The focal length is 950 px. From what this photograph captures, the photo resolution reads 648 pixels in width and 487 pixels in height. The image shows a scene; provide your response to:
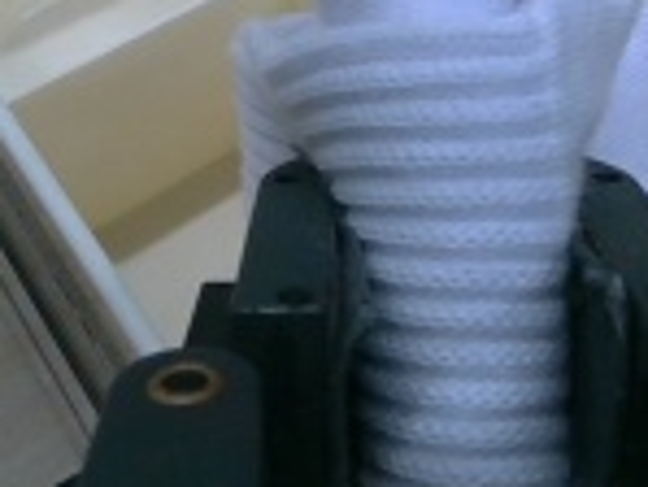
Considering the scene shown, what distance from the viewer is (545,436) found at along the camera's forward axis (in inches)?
3.44

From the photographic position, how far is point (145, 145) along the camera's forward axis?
0.179 meters

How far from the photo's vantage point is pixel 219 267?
18.9 centimetres

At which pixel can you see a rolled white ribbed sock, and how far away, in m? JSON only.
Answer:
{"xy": [467, 276], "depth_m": 0.089}

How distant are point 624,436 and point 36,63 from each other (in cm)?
17.2

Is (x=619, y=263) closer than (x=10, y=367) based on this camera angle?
Yes

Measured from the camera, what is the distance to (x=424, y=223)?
0.089 meters

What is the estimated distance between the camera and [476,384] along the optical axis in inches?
3.47

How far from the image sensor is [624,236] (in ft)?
0.279

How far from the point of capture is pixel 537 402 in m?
0.088

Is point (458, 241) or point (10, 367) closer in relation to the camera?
point (458, 241)

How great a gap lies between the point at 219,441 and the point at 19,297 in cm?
13.4

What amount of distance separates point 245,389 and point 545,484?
0.033m

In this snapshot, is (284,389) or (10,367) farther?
(10,367)

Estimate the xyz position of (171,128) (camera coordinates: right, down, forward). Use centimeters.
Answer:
(-2.9, -2.2, 18.0)

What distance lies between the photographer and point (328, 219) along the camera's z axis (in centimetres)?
8.9

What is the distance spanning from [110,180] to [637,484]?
0.419 feet

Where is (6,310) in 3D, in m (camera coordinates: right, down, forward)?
(-0.062, 0.013, 0.189)
